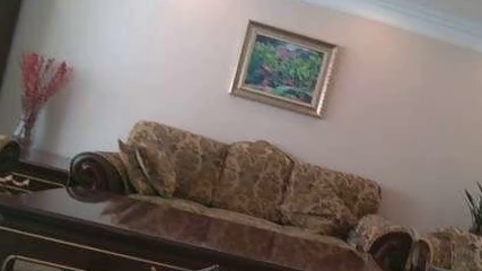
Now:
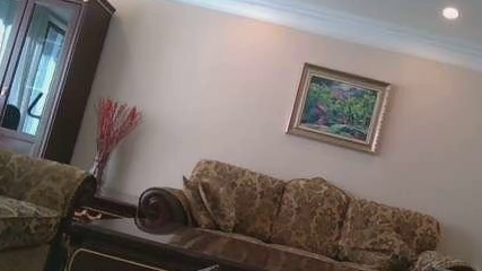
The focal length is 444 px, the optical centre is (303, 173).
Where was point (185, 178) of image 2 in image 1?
[121, 142]
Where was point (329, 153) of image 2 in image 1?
[273, 115]
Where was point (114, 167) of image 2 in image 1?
[43, 127]
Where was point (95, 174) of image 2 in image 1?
[21, 135]
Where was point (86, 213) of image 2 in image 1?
[11, 179]
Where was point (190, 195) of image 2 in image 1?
[126, 160]
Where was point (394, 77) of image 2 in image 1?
[341, 39]
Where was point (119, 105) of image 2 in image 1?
[46, 59]
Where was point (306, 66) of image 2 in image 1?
[251, 23]
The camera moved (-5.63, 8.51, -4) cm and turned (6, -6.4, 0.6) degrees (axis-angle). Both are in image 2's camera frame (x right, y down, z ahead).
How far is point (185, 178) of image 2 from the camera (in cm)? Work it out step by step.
In image 1: (121, 142)
Lens distortion: small
Without the rotation = (121, 142) rotated by (-6, 6.4, -0.6) degrees = (177, 190)
Shift in y = 190 - 178 = 12 px
Pixels from centre = 190 - 173 = 17 px
Depth = (focal length × move down - pixels from centre × move ahead) / shift = (444 × 8.51 - 17 × (-4)) / 12 = (3778.44 - (-68)) / 12 = 3846.44 / 12 = 320.5 cm
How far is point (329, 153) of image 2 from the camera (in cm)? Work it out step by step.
In image 1: (273, 115)
Lens distortion: small
Without the rotation = (273, 115) rotated by (-6, 6.4, -0.6) degrees = (322, 162)
Shift in y = 162 - 153 = 9 px, too small to triangulate
Estimated depth ≈ 389.0 cm
